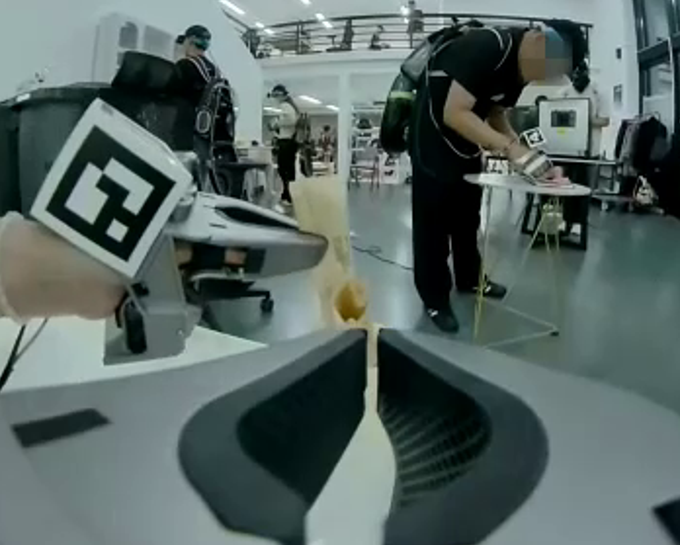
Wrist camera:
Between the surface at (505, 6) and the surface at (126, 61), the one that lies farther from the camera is the surface at (505, 6).
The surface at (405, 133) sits four feet from the camera.
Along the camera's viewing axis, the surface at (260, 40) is fifteen feet out.
